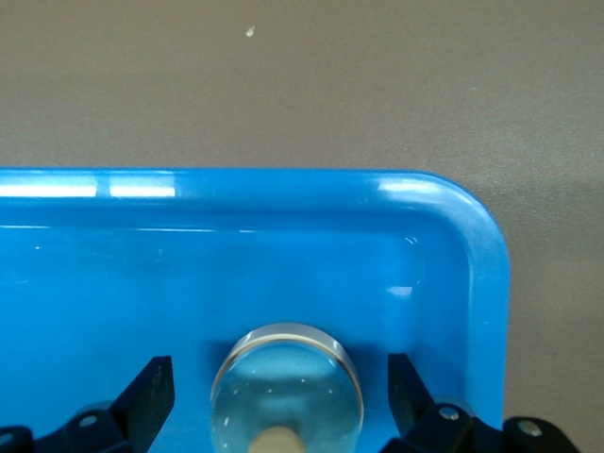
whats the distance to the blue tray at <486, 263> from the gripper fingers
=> Around 96 millimetres to the blue tray at <486, 263>.
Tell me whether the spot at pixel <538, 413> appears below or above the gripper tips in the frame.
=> The spot at pixel <538, 413> appears below the gripper tips in the frame.
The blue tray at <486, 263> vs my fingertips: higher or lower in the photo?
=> The blue tray at <486, 263> is higher in the photo.
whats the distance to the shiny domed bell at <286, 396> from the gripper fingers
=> Around 35 millimetres to the shiny domed bell at <286, 396>.
